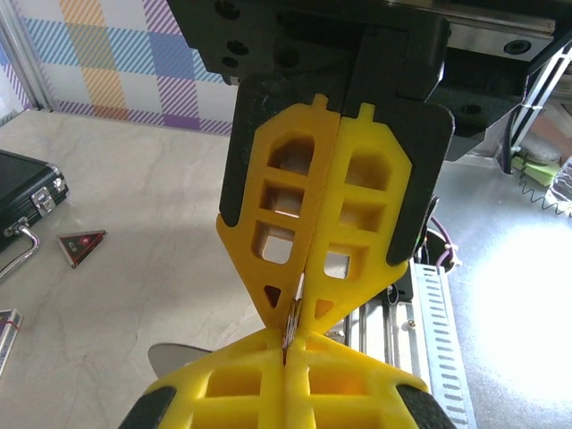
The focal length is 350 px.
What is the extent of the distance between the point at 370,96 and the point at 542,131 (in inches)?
33.16

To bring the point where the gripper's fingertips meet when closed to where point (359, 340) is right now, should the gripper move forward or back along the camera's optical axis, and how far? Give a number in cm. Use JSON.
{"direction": "forward", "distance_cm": 32.2}

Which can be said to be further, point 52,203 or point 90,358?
point 52,203

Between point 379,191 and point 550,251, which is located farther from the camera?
point 550,251

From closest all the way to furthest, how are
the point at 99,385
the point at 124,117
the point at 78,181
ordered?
the point at 99,385
the point at 78,181
the point at 124,117

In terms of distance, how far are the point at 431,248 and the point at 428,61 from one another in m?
0.500

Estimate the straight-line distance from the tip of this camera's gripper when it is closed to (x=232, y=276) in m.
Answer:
0.389

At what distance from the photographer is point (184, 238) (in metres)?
0.517

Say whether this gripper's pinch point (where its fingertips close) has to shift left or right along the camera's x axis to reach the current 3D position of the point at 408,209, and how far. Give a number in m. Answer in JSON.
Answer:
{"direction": "right", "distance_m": 0.030}

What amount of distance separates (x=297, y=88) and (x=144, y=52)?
765 millimetres

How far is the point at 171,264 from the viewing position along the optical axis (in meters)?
0.480

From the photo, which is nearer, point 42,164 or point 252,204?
point 252,204

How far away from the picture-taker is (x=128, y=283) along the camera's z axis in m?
0.454

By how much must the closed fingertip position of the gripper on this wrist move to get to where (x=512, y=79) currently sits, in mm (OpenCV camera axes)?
(67, -75, 9)

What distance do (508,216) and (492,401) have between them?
0.334 m

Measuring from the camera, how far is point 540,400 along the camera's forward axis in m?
0.379

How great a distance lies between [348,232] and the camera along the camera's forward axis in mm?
88

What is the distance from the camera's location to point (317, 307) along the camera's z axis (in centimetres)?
9.4

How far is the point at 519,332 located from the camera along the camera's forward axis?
0.436 m

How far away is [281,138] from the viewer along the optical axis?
0.284 ft

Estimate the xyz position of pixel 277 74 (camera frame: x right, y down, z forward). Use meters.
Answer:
(-0.001, -0.034, 0.085)

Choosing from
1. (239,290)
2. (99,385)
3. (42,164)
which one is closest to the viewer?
(99,385)

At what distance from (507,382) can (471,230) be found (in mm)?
246

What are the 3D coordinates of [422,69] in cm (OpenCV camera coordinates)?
(3.2, -3.3, 7.9)

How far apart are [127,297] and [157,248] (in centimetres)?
8.5

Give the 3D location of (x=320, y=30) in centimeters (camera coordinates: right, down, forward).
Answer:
(1.0, -4.6, 8.6)

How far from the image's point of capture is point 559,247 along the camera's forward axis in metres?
0.545
